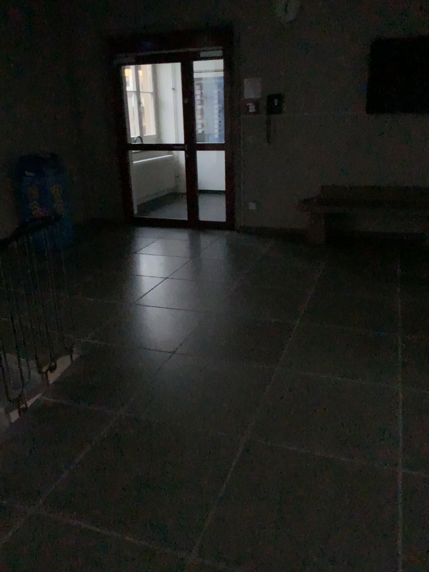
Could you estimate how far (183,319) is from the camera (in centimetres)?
357

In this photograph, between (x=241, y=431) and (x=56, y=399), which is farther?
(x=56, y=399)

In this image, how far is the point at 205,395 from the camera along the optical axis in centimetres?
260

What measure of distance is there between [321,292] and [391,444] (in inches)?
75.0

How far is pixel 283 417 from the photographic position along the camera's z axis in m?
2.39

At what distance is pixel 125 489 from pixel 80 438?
441mm

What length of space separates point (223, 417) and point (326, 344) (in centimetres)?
103

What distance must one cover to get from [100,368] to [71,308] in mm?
1051

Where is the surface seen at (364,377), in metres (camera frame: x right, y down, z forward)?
(0.86, 0.56, 2.71)

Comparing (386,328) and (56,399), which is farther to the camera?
(386,328)

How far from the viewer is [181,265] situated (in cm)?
478

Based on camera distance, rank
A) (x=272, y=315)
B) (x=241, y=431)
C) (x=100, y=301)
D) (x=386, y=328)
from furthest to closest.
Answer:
(x=100, y=301) → (x=272, y=315) → (x=386, y=328) → (x=241, y=431)

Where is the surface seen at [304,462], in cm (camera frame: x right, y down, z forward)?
(40, 80, 208)

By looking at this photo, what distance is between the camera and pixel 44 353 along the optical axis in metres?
3.12

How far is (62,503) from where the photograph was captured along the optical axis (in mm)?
1900

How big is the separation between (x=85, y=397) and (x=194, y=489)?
0.95 meters

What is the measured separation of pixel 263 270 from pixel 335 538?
305 cm

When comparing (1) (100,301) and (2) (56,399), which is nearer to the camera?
(2) (56,399)

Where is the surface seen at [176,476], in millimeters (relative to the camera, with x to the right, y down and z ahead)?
(-159, 840, 2025)

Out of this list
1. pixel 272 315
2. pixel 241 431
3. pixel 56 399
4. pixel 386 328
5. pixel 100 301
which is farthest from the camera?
pixel 100 301

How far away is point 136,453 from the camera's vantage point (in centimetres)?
217

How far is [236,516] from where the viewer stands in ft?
5.94

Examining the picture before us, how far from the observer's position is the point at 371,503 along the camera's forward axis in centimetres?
186
